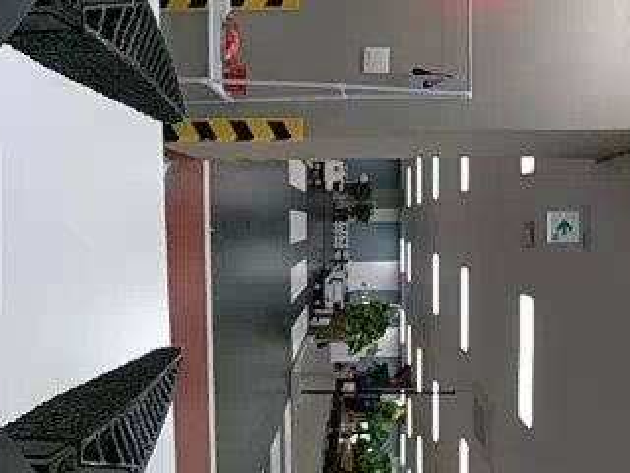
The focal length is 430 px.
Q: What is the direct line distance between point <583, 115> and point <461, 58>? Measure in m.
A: ~0.66 meters
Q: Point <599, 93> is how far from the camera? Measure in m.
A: ~1.93 meters
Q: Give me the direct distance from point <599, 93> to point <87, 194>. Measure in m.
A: ~2.28 meters
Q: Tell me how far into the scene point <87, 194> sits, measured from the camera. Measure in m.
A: ~0.45 meters
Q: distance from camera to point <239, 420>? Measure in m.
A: ~3.91 meters
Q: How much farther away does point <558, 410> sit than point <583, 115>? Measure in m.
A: ~1.37 meters
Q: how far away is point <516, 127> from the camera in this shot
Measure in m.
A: ~1.99 meters
